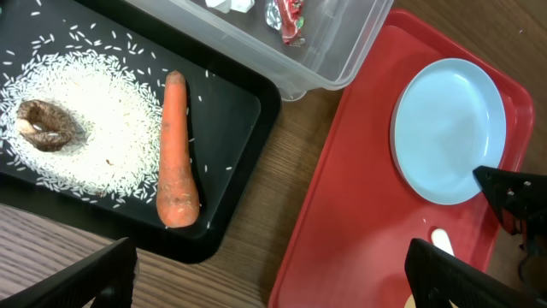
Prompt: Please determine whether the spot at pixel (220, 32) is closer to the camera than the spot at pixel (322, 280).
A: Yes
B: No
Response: A

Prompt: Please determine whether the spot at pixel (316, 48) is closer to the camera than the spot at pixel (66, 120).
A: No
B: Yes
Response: A

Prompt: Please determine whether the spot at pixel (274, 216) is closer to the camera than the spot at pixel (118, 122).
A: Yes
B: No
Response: B

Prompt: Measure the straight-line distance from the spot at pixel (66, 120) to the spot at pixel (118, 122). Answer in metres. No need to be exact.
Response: 0.04m

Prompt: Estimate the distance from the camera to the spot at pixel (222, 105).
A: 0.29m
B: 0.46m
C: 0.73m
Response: A

